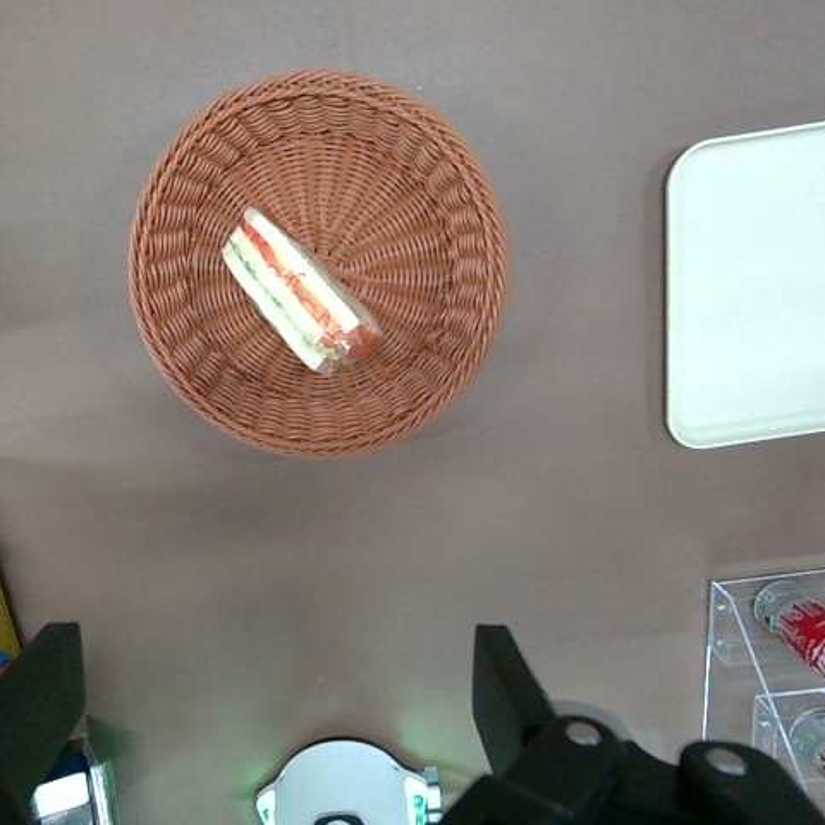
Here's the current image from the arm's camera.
If the camera had to dodge the basket near <210, 368>, which way should it dodge, right or left?
right
Right or left: which direction should I push the basket near <210, 368> to close its gap with the photo's centre line?
right
